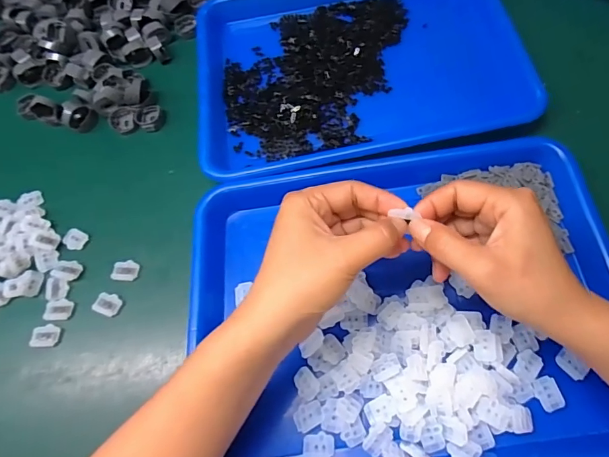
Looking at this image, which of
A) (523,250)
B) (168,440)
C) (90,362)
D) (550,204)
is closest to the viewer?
(523,250)

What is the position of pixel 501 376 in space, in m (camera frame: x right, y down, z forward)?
(0.142, 0.106, 0.300)

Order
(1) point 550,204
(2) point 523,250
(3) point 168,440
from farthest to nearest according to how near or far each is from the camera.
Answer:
1. (1) point 550,204
2. (3) point 168,440
3. (2) point 523,250

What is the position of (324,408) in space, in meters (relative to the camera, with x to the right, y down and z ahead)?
(0.017, 0.128, 0.323)

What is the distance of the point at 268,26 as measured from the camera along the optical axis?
1.594 feet

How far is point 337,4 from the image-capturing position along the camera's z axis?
0.477 metres

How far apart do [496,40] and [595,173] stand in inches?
13.13

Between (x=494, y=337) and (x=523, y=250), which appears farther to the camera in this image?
(x=494, y=337)

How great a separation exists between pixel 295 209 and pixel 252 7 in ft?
1.097

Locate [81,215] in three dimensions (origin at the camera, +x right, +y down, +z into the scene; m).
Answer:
(-0.205, -0.015, 0.432)

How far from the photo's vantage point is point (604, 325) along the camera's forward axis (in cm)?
22.4

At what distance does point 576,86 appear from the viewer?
1.874ft

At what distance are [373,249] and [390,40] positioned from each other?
30.2 centimetres

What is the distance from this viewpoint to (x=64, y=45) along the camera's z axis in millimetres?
489

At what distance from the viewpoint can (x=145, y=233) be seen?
1.349 ft

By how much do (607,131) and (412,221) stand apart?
49.3 cm

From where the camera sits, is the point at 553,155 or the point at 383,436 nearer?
the point at 383,436

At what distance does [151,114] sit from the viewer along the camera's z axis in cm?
46.3

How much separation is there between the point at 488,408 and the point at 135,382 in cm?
26.5

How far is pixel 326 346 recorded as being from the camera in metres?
0.334

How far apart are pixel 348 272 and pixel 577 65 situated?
0.558 metres

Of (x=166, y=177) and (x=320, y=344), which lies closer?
(x=320, y=344)

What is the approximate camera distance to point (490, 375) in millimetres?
299
